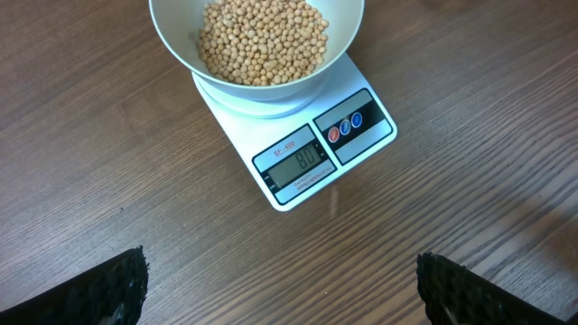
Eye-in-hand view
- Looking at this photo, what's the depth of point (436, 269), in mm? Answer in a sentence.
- The z-distance from the camera to point (436, 269) is 90 millimeters.
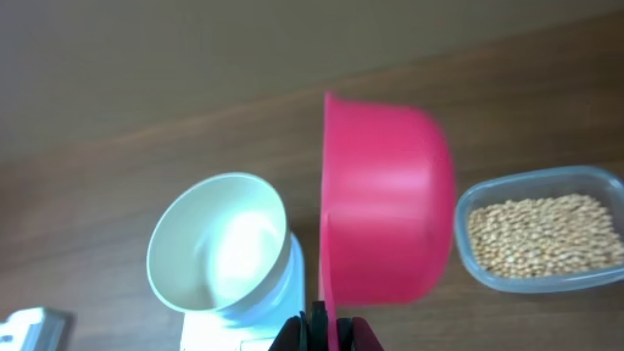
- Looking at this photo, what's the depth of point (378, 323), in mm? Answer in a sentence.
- The z-distance from the camera to point (378, 323) is 431 millimeters.
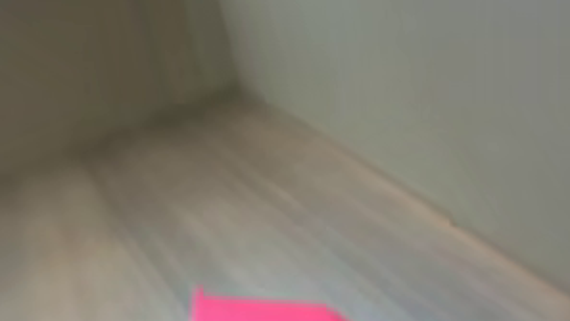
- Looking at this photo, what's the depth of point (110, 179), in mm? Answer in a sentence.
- The z-distance from the camera to point (110, 179) is 813 millimeters.
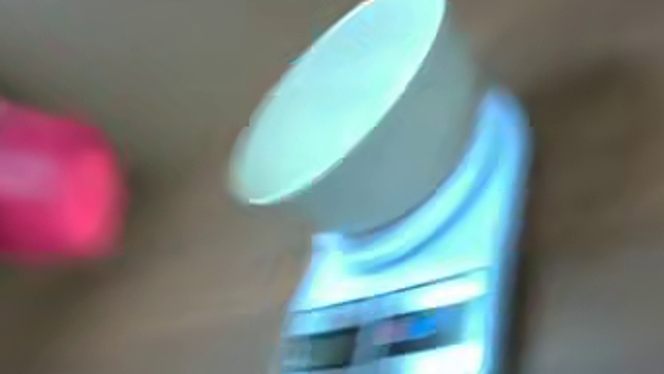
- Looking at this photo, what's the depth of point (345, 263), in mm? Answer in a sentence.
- The z-distance from the camera to point (345, 263) is 396 millimeters.
